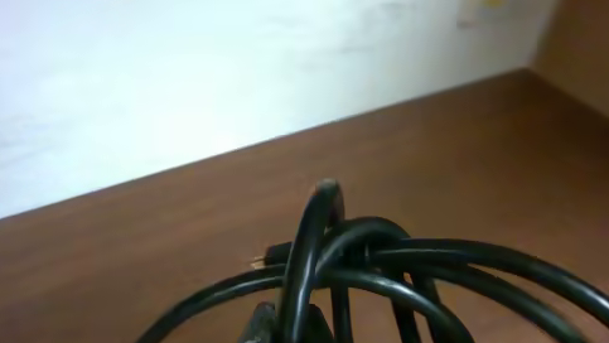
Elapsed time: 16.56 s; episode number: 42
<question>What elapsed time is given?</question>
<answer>16.56 s</answer>
<question>what depth is the white wall at pixel (144, 56) at</question>
<answer>About 51.1 centimeters.</answer>
<question>What's the camera depth reading for the spot at (11, 182)?</question>
<answer>About 53.4 centimeters.</answer>
<question>Tell me if the spot at (565, 67) is farther away than the spot at (163, 276). True or false?</question>
<answer>True.</answer>
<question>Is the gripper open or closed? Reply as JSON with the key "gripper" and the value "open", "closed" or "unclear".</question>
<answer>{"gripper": "unclear"}</answer>
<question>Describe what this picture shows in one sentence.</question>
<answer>Several curved, black, cable-like strands cross each other in the foreground, with a brown surface and a blurry white background behind them.</answer>
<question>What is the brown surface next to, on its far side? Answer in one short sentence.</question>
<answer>The brown surface is next to a white wall.</answer>
